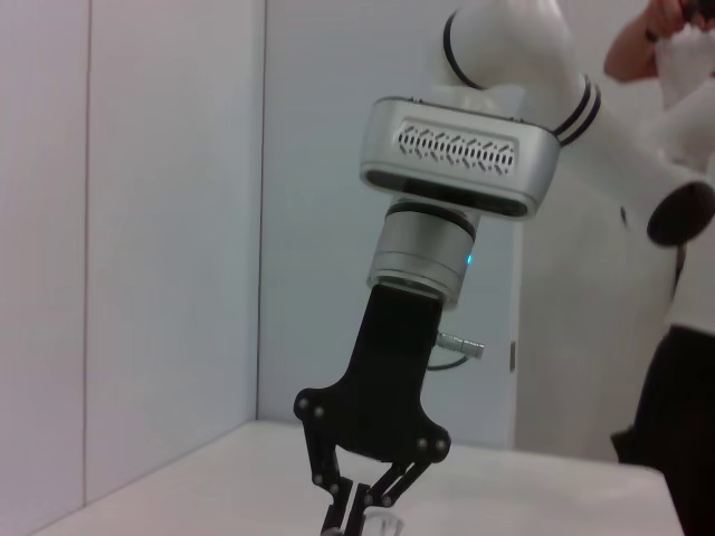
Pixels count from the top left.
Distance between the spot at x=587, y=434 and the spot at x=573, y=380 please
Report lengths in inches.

Approx. 5.3 in.

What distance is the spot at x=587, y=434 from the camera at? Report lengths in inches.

Approx. 64.1 in.

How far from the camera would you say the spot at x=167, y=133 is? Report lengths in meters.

Approx. 0.784 m.

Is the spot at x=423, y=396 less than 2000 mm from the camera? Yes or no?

Yes.

